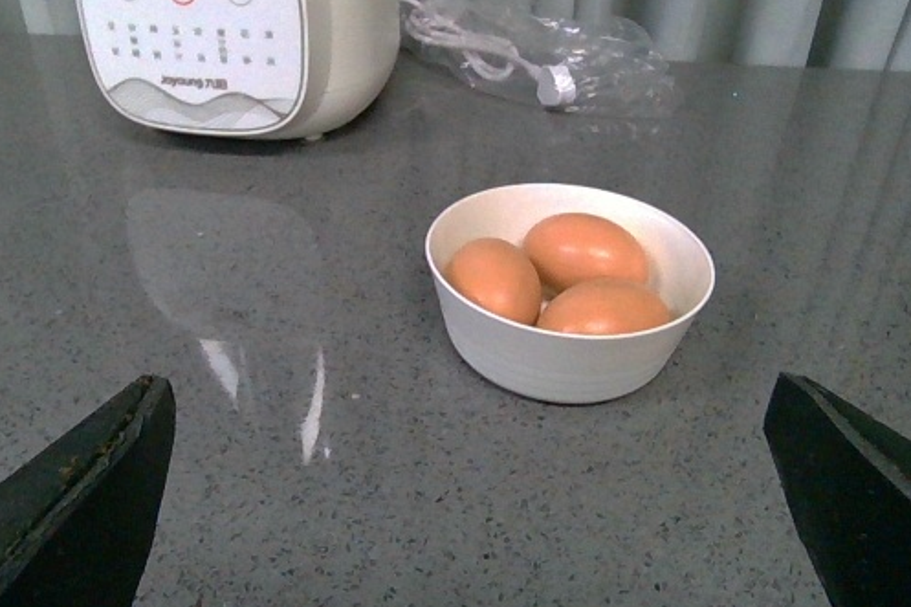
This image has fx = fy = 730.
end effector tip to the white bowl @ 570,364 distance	17.7 centimeters
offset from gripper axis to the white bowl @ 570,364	right 5.5 centimeters, then down 10.5 centimeters
